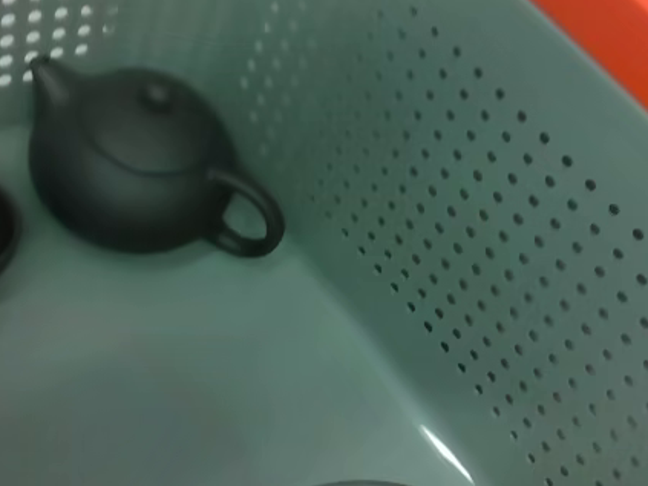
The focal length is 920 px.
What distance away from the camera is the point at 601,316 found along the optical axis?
297 mm

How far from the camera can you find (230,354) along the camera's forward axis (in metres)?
0.356

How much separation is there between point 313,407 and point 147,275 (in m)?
0.082

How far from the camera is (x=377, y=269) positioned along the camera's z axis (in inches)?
14.34

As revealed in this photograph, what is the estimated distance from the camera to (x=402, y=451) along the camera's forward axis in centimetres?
35.7

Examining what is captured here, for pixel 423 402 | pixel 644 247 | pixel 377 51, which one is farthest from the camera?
pixel 423 402

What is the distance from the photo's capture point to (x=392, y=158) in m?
0.337

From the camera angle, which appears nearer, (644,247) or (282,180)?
(644,247)

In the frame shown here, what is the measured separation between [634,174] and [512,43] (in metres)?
0.055

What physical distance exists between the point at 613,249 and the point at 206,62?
18.5 centimetres

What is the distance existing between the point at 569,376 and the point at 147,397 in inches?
5.77

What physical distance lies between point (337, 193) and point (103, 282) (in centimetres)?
9.6

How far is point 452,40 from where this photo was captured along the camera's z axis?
0.989ft

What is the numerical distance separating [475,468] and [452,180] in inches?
4.55

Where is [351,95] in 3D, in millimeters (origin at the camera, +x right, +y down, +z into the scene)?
(10, -54, 340)

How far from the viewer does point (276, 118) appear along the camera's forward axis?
373mm

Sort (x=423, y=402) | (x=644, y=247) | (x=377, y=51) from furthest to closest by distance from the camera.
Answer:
(x=423, y=402) > (x=377, y=51) > (x=644, y=247)

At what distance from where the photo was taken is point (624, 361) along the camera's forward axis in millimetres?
297

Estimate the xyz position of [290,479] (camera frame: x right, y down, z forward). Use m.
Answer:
(-0.012, 0.084, 0.335)

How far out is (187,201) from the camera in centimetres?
35.2

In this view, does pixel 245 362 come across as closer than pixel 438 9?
No

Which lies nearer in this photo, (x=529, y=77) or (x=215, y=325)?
(x=529, y=77)

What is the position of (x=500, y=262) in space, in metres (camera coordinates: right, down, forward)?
(0.060, 0.007, 0.319)
